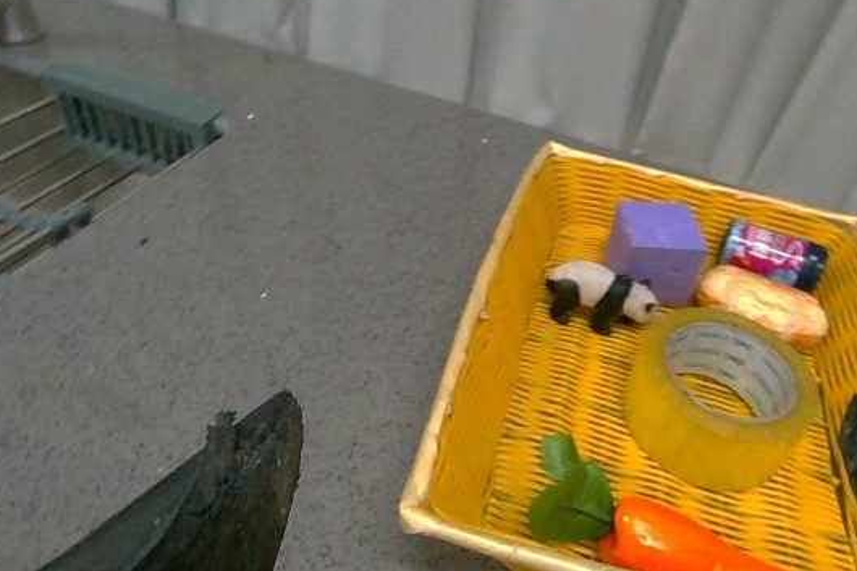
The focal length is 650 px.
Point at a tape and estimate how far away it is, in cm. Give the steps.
Pixel: (712, 448)
Opposite edges: (641, 346), (790, 450)
Size in pixels = sqrt((790 - 641)**2 + (450 - 346)**2) = 182 px
Actual size ~ 10.3 cm
Depth = focal length * actual size / size in pixels = 650 * 10.3 / 182 = 36.8 cm
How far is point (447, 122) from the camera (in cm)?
71.2
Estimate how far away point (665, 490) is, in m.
0.384
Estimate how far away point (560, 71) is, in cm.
69.0
